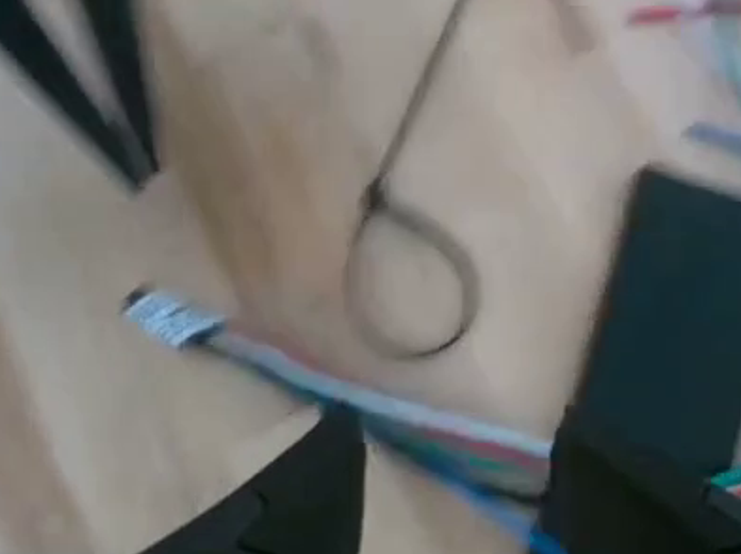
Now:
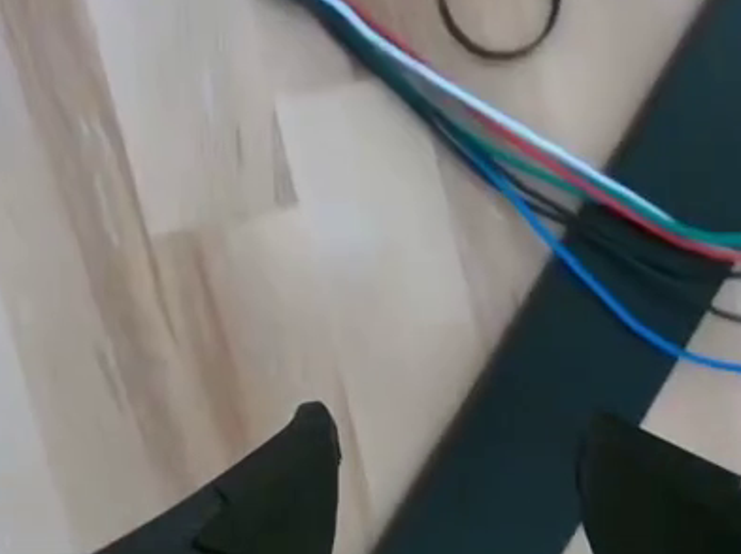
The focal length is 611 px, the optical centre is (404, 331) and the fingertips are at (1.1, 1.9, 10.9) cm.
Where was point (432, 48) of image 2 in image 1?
[363, 365]
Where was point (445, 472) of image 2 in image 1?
out of view
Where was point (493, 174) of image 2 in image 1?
[446, 476]
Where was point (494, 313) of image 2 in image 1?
out of view
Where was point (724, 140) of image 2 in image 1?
[675, 375]
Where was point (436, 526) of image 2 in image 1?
out of view
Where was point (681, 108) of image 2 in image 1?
[621, 355]
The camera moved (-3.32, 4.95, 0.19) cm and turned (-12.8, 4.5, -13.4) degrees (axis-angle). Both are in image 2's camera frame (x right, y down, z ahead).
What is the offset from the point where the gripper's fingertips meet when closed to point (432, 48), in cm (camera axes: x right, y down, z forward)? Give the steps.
In image 1: (363, 365)
Lens distortion: small
With the camera's turn undone = (363, 365) rotated by (12.8, -4.5, 13.4) degrees = (323, 212)
Parallax in y = 212 - 48 = 164 px
Pixels from centre = 212 - 331 = -119 px
Depth = (focal length · move down - pixels from centre · move ahead) / parallax = (611 · 4.95 - (-119) · 0.19) / 164 = (3024.45 - (-22.61)) / 164 = 3047.06 / 164 = 18.6 cm
Right of the camera = (x - centre x) · depth / focal length = (432 - 404) · 18.6 / 611 = 0.9 cm
Down from the camera = (y - centre y) · depth / focal length = (48 - 331) · 18.6 / 611 = -8.6 cm
Offset = (right, down, depth) - fingertips = (0.9, -8.6, 18.6) - (1.1, 1.9, 10.9) = (-0.2, -10.5, 7.7) cm
Between the fingers? no
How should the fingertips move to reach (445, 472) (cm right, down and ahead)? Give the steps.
In image 1: out of view, so can't triangulate
Depth by eye ≈ 18.7 cm
Right of the camera = (x - centre x) · depth / focal length = (445 - 404) · 18.7 / 611 = 1.3 cm
Down from the camera = (y - centre y) · depth / focal length = (472 - 331) · 18.7 / 611 = 4.3 cm
Offset = (right, down, depth) - fingertips = (1.3, 4.3, 18.7) - (1.1, 1.9, 10.9) = (0.2, 2.4, 7.8) cm
Between the fingers? no
